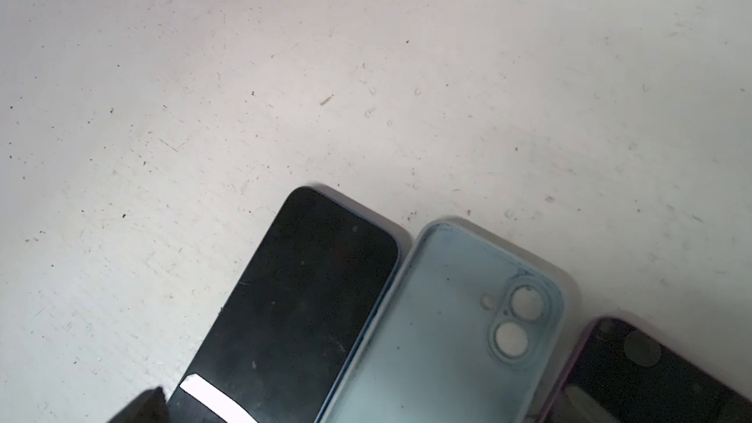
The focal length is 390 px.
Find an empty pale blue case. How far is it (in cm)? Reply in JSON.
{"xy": [422, 385], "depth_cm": 18.6}
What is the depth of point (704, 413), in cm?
15.8
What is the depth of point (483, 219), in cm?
20.5
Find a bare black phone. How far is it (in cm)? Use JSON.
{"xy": [300, 342], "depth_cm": 19.5}
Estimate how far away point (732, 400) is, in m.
0.16
